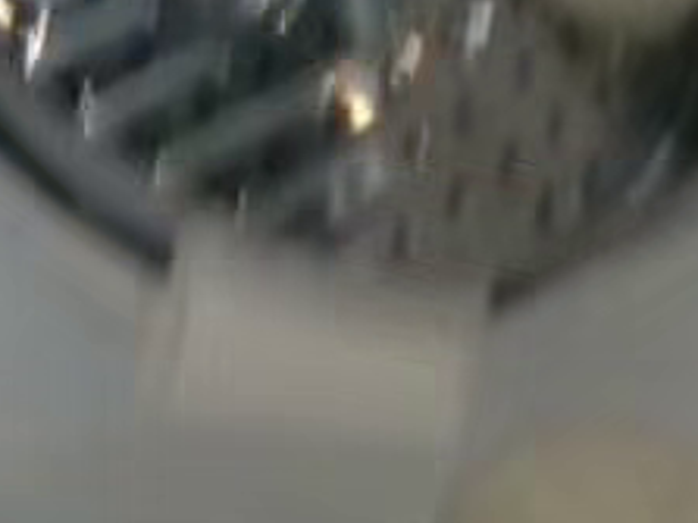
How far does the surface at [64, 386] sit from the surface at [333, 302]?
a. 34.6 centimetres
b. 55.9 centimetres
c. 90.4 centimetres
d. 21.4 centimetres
d. 21.4 centimetres
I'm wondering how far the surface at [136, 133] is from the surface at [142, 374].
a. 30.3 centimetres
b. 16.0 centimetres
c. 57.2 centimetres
b. 16.0 centimetres
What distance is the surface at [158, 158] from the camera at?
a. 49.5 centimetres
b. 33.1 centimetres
b. 33.1 centimetres
